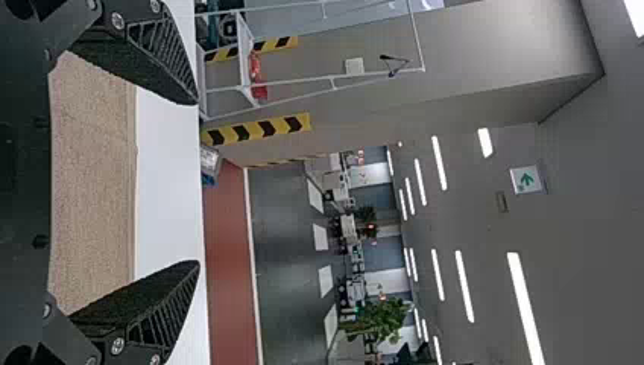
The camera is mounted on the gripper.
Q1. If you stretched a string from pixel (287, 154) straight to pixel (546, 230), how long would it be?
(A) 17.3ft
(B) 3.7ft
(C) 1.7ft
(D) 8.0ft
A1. (D)

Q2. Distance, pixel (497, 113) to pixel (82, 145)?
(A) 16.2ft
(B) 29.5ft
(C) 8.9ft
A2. (C)

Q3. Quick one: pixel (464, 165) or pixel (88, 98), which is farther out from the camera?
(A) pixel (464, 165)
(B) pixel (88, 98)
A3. (A)

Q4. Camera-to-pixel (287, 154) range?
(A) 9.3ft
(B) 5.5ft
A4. (A)

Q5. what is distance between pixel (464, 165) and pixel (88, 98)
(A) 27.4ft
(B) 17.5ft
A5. (B)

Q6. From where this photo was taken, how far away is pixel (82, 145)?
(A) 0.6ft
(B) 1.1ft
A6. (B)

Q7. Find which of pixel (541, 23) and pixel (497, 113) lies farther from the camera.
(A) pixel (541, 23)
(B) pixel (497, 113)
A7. (B)

